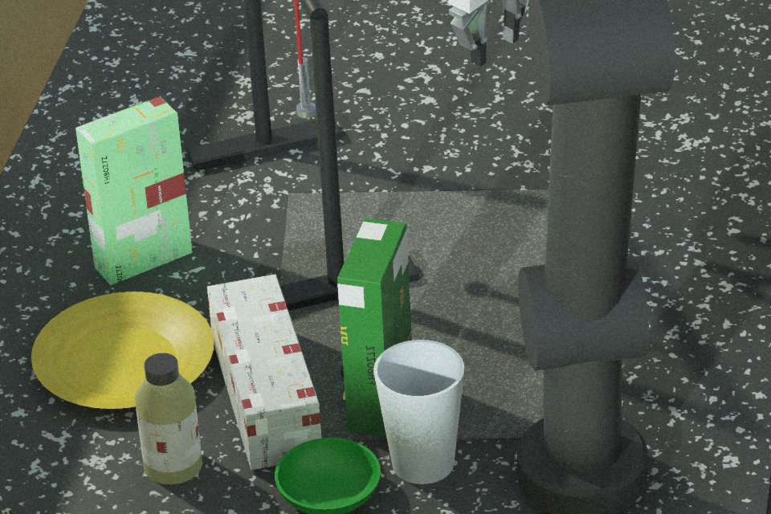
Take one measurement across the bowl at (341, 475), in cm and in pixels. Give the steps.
True span ≈ 9.3 cm
Edge pixels: (275, 475), (379, 475)
Span in pixels = 379 - 275 = 104 px
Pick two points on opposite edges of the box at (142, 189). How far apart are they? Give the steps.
True span ≈ 9.9 cm
Edge pixels: (85, 197), (184, 184)
Span in pixels = √((184 - 85)² + (197 - 184)²) = 100 px
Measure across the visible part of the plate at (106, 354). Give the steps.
True span ≈ 17.0 cm
Edge pixels: (41, 382), (200, 315)
Span in pixels = √((200 - 41)² + (382 - 315)²) = 173 px
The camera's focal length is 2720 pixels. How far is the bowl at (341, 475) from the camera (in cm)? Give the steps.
Depth = focal length · true span / span in pixels = 2720 · 9.3 / 104 = 243.2 cm
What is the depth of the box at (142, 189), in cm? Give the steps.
Depth = focal length · true span / span in pixels = 2720 · 9.9 / 100 = 269.3 cm
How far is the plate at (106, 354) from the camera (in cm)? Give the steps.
Depth = focal length · true span / span in pixels = 2720 · 17.0 / 173 = 267.3 cm
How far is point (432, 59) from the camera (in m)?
2.981
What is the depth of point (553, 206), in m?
2.195
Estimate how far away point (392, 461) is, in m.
2.448
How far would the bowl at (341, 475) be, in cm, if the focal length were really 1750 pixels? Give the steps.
Depth = focal length · true span / span in pixels = 1750 · 9.3 / 104 = 156.5 cm
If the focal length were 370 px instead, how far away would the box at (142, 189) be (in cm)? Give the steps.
Depth = focal length · true span / span in pixels = 370 · 9.9 / 100 = 36.6 cm
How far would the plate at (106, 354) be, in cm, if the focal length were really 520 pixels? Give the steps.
Depth = focal length · true span / span in pixels = 520 · 17.0 / 173 = 51.1 cm
